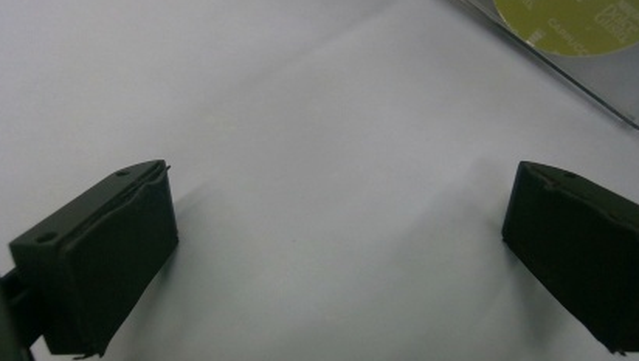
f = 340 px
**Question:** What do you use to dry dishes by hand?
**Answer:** A dish towel.

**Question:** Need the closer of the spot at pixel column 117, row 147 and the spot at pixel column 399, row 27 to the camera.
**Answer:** The spot at pixel column 117, row 147.

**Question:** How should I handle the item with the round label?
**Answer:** Grip it gently by its edges so that it doesn't get bent or crushed.

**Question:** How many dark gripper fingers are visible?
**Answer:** There are two dark gripper fingers visible.

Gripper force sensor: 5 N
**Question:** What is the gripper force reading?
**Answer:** The gripper force reading is 5 N.

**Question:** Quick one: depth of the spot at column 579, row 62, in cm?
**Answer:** 11.7 centimeters.

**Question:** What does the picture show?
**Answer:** Dark gripper fingers reach in from the left and right over a plain white surface, with part of an item bearing a round yellow-green label in the top right corner.

